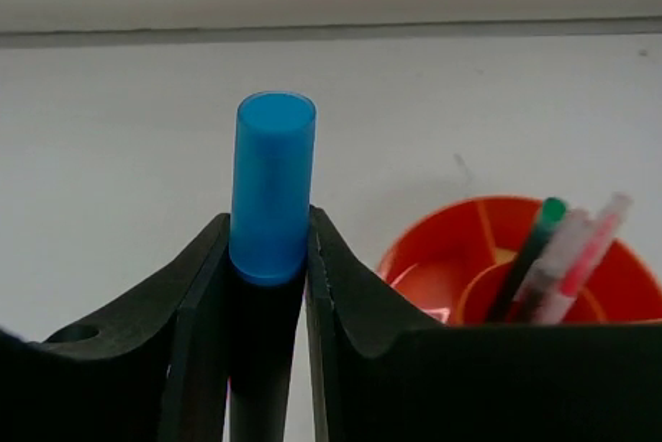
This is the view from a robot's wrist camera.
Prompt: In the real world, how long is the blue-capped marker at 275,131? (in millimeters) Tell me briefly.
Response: 38 mm end to end.

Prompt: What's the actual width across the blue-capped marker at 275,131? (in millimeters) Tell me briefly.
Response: Best guess: 15 mm.

